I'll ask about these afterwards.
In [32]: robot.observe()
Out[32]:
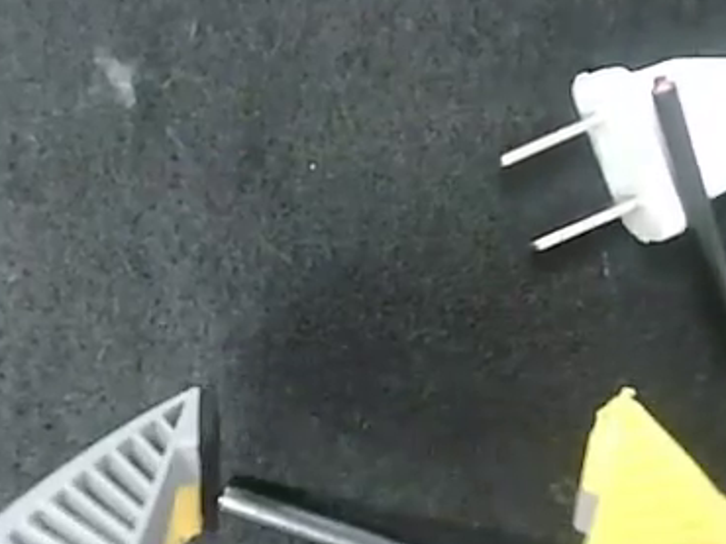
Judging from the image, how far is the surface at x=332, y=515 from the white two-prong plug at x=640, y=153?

2.7 inches

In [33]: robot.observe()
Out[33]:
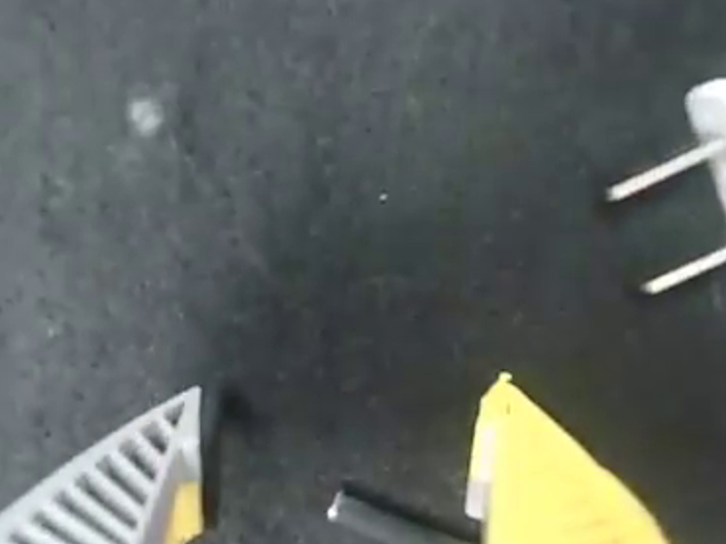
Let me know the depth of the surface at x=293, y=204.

4.5 inches

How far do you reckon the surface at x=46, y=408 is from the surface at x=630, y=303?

3.2 inches

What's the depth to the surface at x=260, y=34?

4.3 inches

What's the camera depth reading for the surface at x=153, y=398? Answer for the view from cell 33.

4.8 inches

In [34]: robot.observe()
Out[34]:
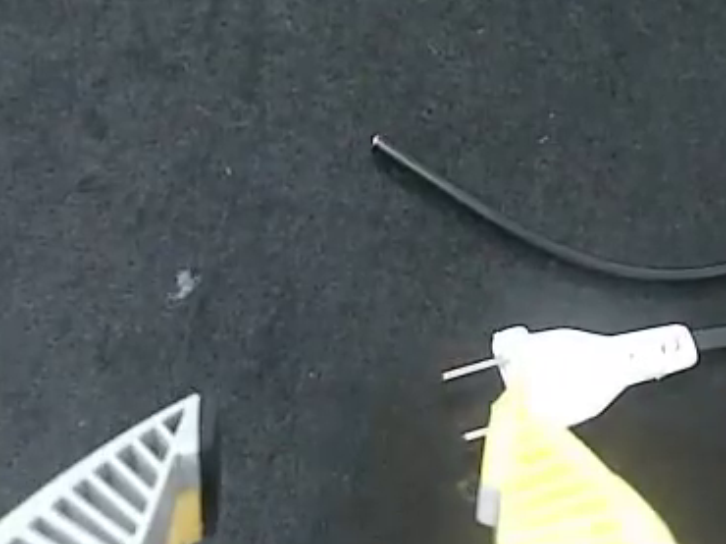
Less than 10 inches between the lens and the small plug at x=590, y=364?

yes

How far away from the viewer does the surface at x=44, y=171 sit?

7.5 inches

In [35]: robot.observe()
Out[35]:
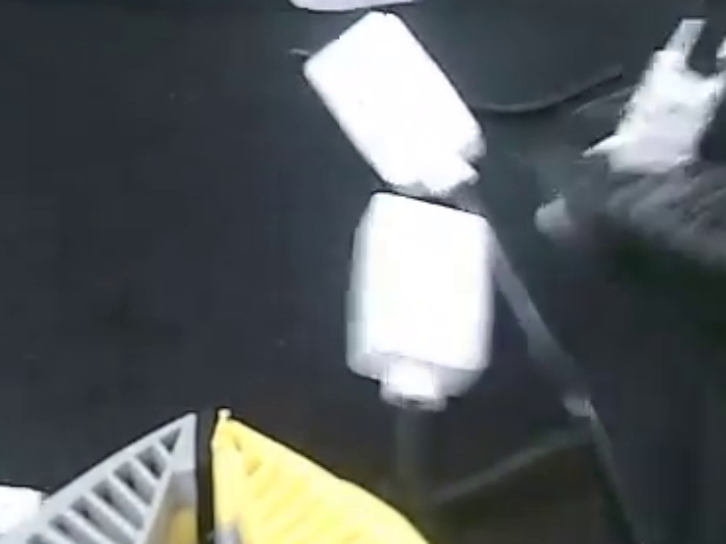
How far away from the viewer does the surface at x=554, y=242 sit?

10.9 inches

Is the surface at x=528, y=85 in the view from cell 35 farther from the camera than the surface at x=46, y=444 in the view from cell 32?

yes

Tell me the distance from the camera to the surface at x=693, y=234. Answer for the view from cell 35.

5.7 inches

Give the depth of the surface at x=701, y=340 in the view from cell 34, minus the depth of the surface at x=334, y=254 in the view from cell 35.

-2.3 inches

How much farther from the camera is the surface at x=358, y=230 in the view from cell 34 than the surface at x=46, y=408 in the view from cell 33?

2.9 inches

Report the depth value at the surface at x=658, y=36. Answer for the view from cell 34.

8.6 inches

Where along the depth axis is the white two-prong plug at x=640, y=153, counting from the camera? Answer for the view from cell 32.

4.8 inches

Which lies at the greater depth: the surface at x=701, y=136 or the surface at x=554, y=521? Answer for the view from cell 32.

the surface at x=554, y=521

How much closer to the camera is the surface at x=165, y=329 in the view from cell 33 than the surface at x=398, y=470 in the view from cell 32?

0.8 inches

